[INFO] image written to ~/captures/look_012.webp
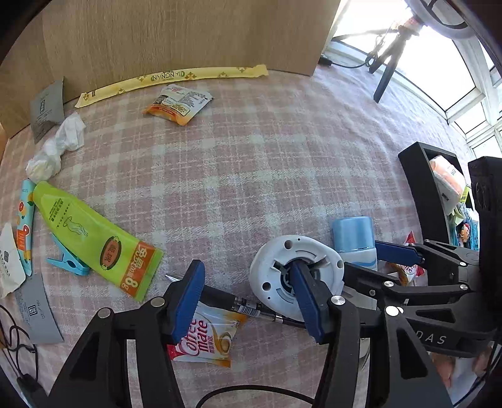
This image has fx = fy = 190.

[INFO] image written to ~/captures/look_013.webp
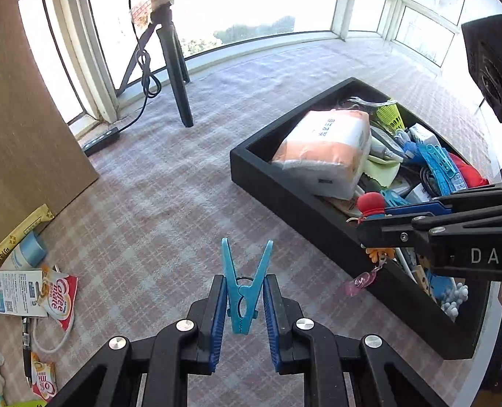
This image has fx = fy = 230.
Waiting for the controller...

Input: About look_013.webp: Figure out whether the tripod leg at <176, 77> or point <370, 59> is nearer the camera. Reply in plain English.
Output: From the camera's viewpoint, the closer of point <370, 59> and the tripod leg at <176, 77> is the tripod leg at <176, 77>.
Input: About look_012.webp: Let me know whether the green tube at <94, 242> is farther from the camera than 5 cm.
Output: yes
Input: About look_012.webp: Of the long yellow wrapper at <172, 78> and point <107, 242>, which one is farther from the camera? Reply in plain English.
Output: Of point <107, 242> and the long yellow wrapper at <172, 78>, the more remote from the camera is the long yellow wrapper at <172, 78>.
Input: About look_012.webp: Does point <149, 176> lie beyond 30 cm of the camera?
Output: no
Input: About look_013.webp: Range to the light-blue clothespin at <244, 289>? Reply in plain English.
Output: Judging by eye, the light-blue clothespin at <244, 289> is 11 cm from the camera.
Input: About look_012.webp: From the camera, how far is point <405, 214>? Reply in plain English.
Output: The estimated depth of point <405, 214> from the camera is 20 cm.
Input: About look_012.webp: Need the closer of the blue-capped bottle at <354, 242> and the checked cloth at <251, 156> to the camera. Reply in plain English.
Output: Of the blue-capped bottle at <354, 242> and the checked cloth at <251, 156>, the one in front from the camera's view is the blue-capped bottle.
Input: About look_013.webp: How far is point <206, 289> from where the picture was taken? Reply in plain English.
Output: Point <206, 289> has a depth from the camera of 19 cm.
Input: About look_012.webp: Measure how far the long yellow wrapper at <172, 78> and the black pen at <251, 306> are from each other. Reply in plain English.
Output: Straight-line distance, the long yellow wrapper at <172, 78> to the black pen at <251, 306>: 25 cm.
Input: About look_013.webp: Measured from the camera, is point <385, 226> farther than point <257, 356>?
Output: no
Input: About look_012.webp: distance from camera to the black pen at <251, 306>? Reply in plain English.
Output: The estimated depth of the black pen at <251, 306> from the camera is 13 cm.
